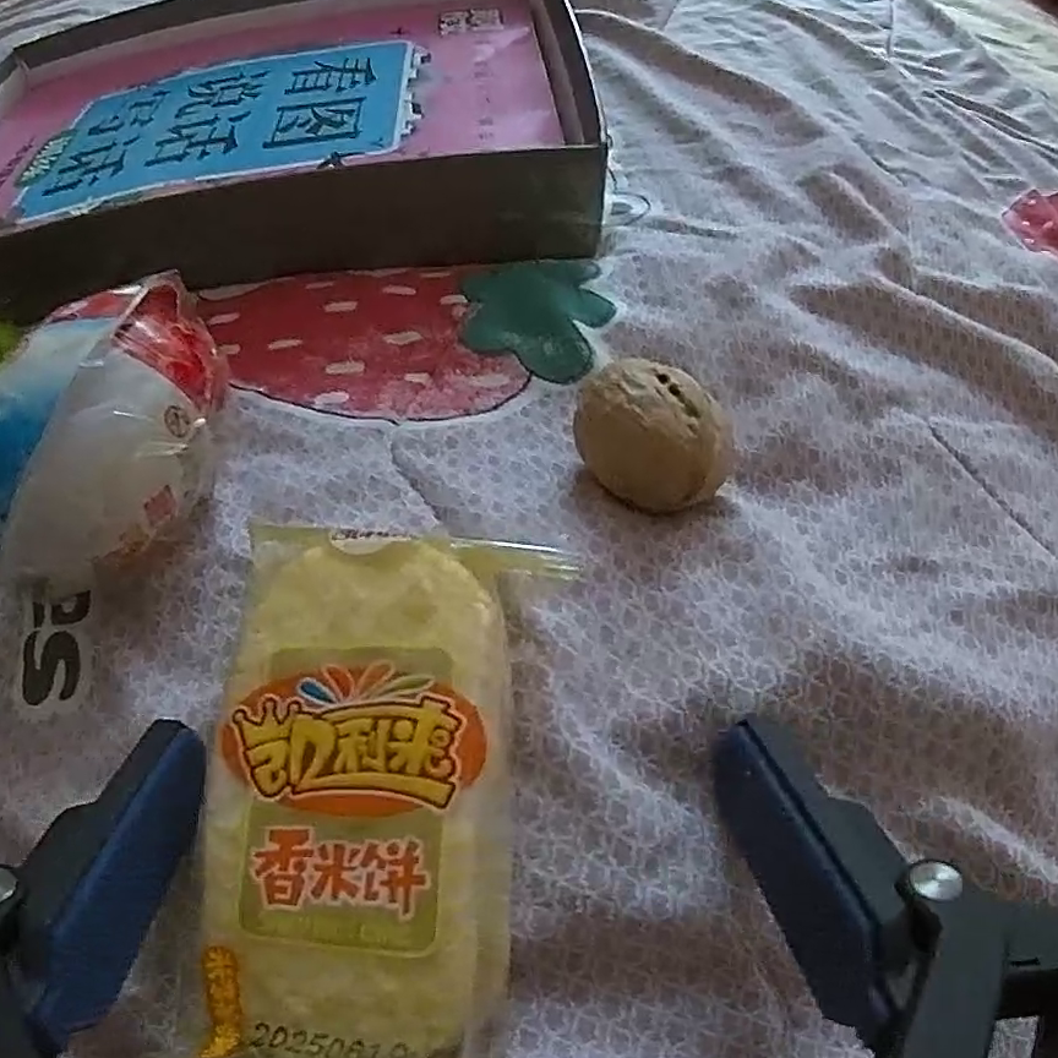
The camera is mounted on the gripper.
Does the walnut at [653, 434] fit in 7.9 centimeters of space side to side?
yes
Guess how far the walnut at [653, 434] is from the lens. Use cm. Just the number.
13.9
